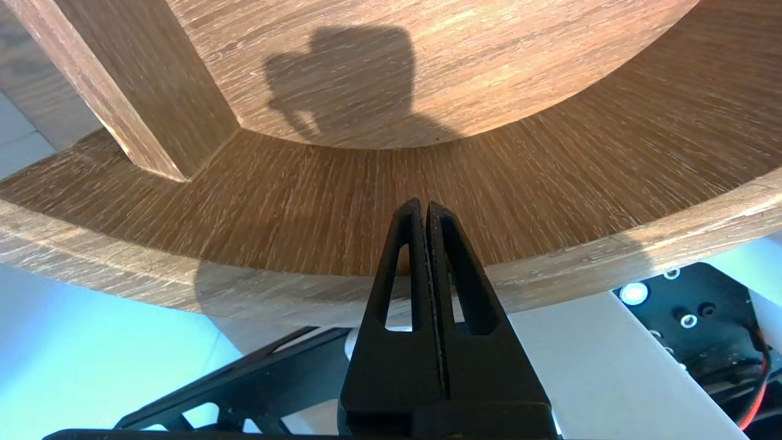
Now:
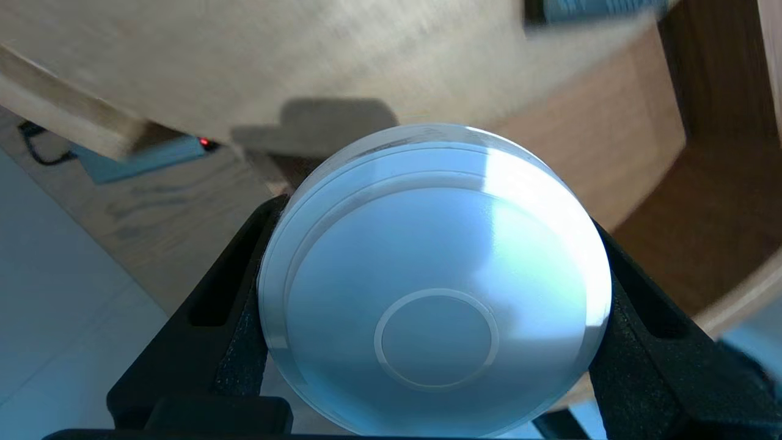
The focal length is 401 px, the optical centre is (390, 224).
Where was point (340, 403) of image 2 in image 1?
out of view
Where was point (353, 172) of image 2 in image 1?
moved
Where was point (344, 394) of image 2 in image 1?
out of view
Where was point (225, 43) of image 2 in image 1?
out of view
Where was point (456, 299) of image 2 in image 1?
out of view
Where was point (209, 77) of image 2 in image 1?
out of view
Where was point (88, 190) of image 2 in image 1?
out of view
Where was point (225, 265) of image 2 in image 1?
on the gripper
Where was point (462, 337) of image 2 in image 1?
out of view
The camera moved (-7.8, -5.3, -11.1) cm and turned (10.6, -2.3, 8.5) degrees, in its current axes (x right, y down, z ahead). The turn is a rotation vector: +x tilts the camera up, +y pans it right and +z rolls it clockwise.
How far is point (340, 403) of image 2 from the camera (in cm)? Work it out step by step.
Match in image 1: out of view, so can't triangulate
Estimated depth ≈ 9.0 cm
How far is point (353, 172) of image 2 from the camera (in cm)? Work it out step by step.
Match in image 1: it moved, so can't triangulate
Estimated depth ≈ 7.4 cm
